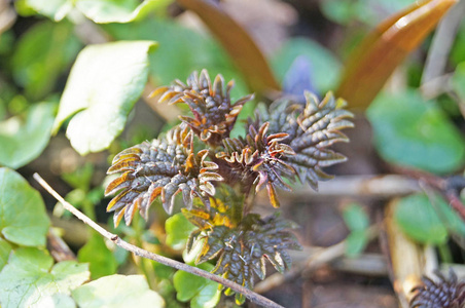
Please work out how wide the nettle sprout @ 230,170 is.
58 millimetres
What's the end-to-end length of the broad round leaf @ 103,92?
Roughly 30 millimetres at its longest.
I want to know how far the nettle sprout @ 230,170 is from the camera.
Roughly 155 millimetres from the viewpoint.
